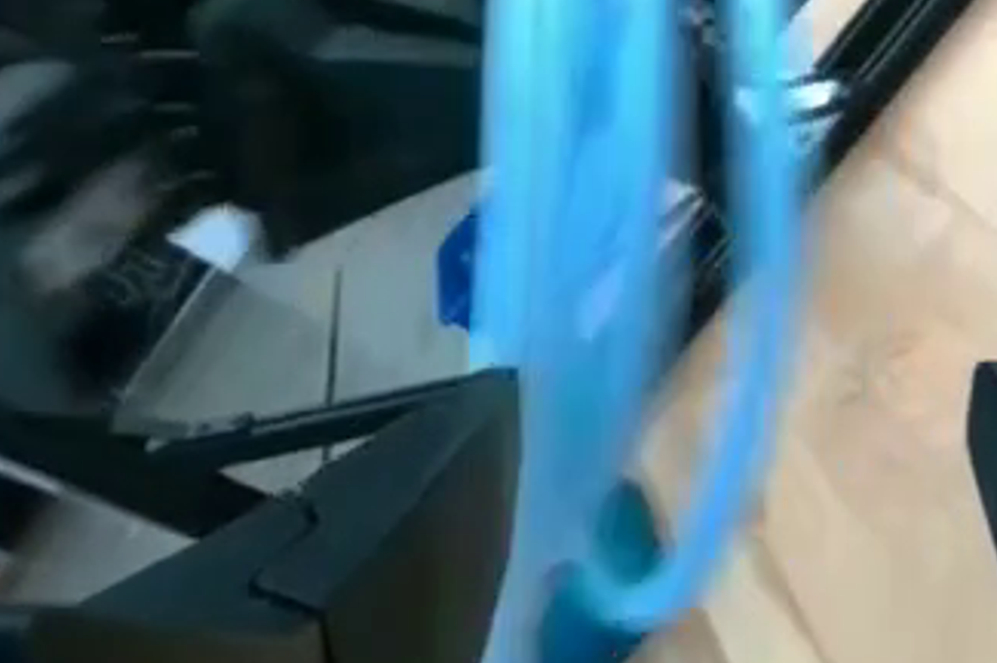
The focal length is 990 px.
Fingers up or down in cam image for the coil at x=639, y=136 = up
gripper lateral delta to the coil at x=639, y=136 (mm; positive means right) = -11
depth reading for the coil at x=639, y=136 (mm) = 133
